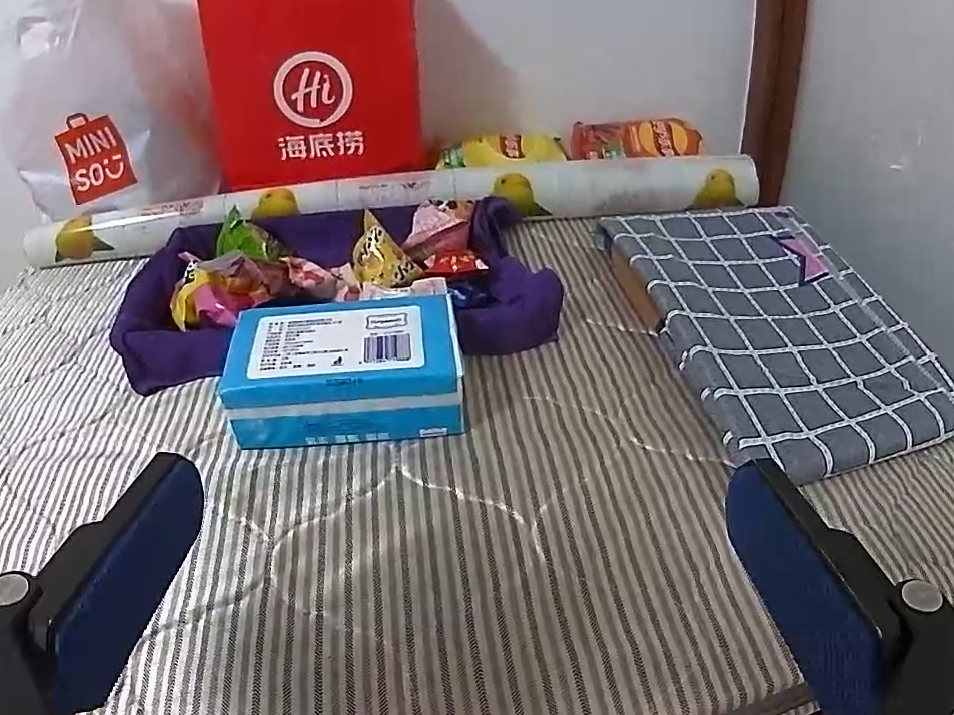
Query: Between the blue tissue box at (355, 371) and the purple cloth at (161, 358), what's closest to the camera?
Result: I'd say the blue tissue box.
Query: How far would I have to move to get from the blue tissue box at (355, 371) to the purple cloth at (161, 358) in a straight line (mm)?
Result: My estimate is 183 mm.
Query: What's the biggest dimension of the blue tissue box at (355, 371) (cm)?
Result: 15.5 cm end to end.
